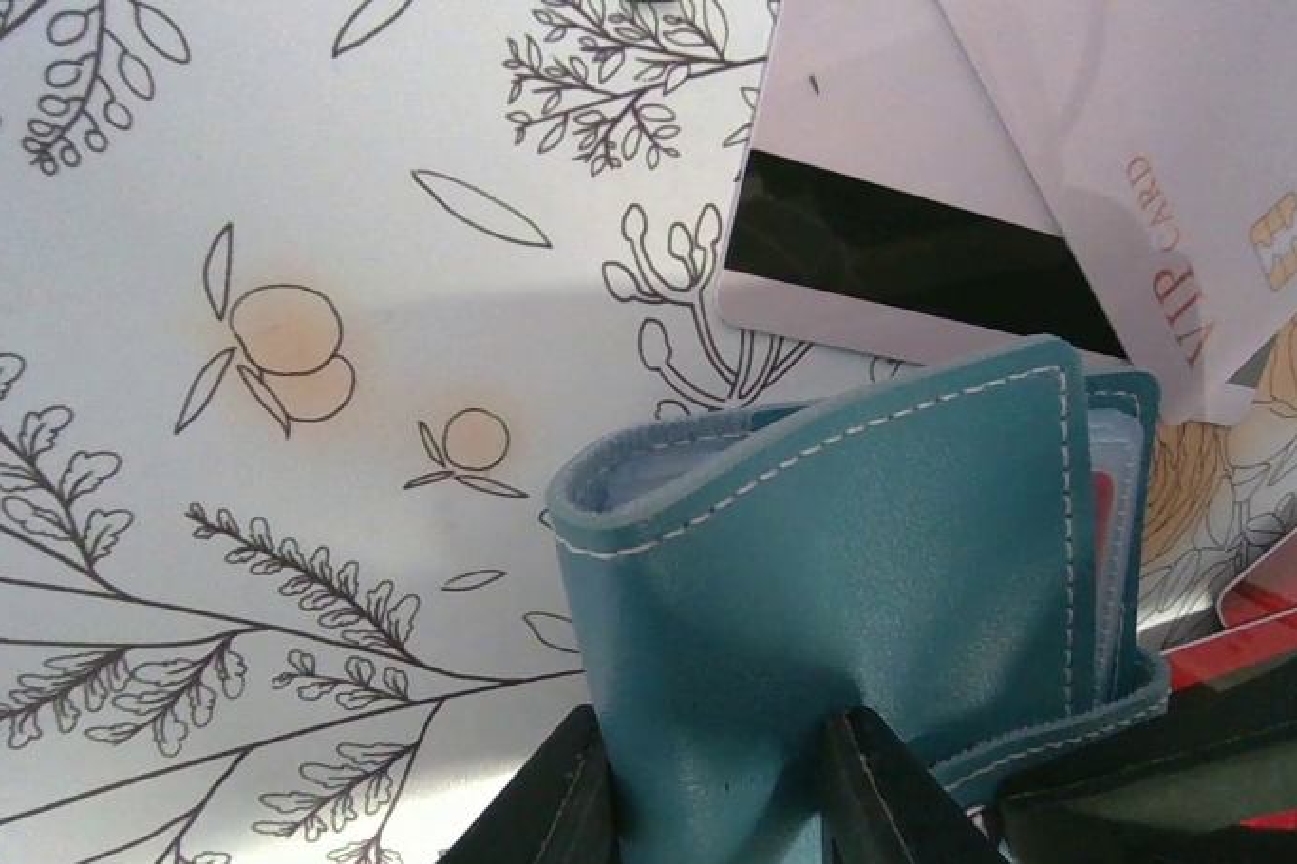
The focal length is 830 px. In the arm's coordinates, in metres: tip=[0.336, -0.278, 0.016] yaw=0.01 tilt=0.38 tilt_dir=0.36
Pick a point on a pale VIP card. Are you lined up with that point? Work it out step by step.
Pale VIP card: pixel (1216, 171)
Where the gripper would land: (727, 750)
Gap right in the image ≈ 0.071 m
Gap up in the image ≈ 0.063 m
Image right, in the arm's axes = (cos(yaw), sin(yaw)) = (cos(0.01), sin(0.01)) = (1.000, 0.010)
Image up, in the arm's axes = (-sin(yaw), cos(yaw)) = (-0.010, 1.000)
Move = gap right · image right + gap up · image up = 0.071 · (1.000, 0.010) + 0.063 · (-0.010, 1.000) = (0.070, 0.064) m
Goal = tip + move = (0.336, -0.278) + (0.070, 0.064) = (0.406, -0.214) m
Distance to move = √(0.070² + 0.064²) = 0.095 m
Lined up (within 0.02 m)? 0.095 ≥ 0.02, so no
